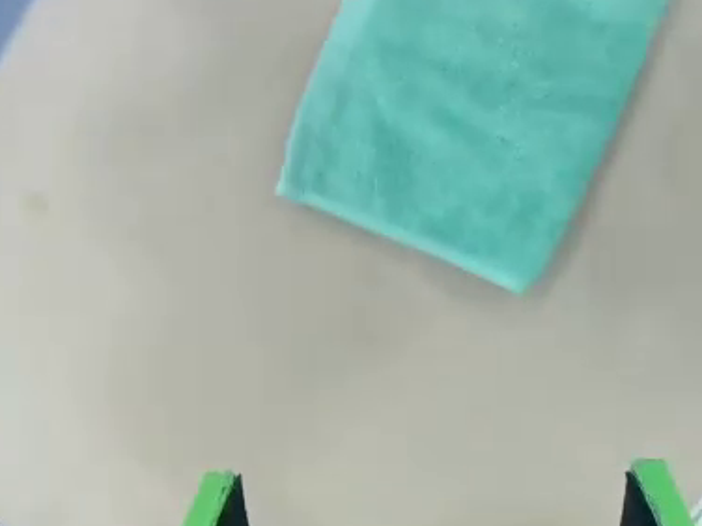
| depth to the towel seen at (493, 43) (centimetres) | 39 |
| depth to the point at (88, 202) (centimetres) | 45 |
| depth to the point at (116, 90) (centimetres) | 44 |
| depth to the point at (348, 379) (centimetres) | 43 |
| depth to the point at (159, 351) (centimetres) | 45 |
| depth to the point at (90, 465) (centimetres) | 47 |
